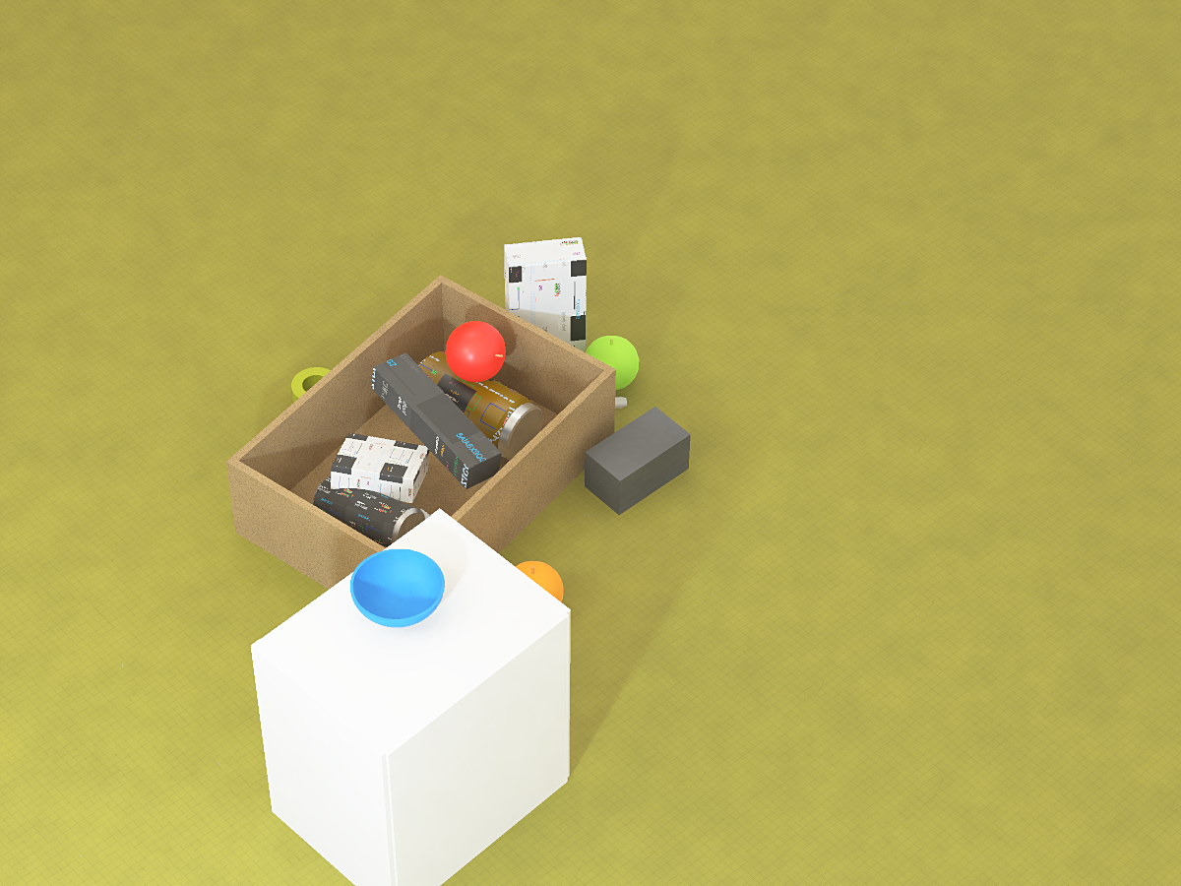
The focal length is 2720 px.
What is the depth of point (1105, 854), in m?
2.834
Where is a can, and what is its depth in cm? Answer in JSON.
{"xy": [368, 512], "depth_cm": 302.3}
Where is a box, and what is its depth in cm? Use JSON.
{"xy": [548, 286], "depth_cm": 320.0}
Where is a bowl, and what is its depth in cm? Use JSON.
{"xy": [397, 587], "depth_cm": 270.3}
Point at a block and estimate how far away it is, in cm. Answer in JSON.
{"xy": [637, 460], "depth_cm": 312.6}
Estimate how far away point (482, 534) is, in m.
3.047
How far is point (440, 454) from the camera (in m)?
3.070
